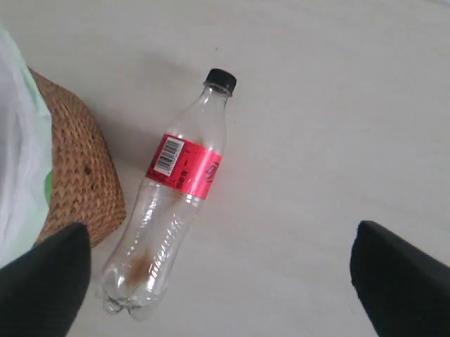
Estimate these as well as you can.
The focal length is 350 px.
Is the bottle more than 0.14 m in width? True or false? -> False.
Tell me the actual length of the bottle. Use m. Just the number. -> 0.256
How far off is the bottle from whoever took this picture? Use m. Just the number. -> 0.305
